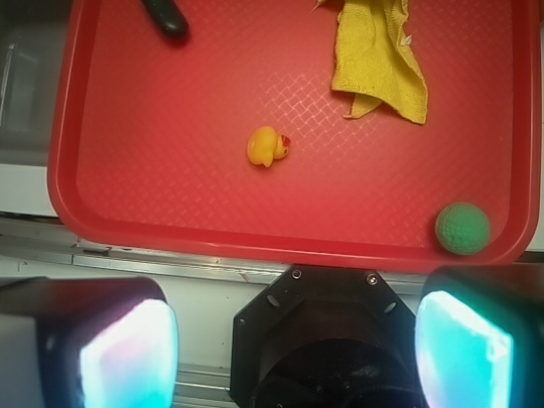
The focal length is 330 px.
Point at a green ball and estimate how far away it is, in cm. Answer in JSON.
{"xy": [463, 229], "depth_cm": 25.4}
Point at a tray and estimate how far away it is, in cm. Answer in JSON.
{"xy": [182, 201], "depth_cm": 28.2}
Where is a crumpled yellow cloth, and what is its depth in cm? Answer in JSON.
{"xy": [377, 33], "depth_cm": 28.2}
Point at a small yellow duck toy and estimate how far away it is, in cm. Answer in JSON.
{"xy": [266, 147], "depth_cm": 26.8}
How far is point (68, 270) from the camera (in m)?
0.28
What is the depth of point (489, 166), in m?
0.28
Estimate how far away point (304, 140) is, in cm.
28.4
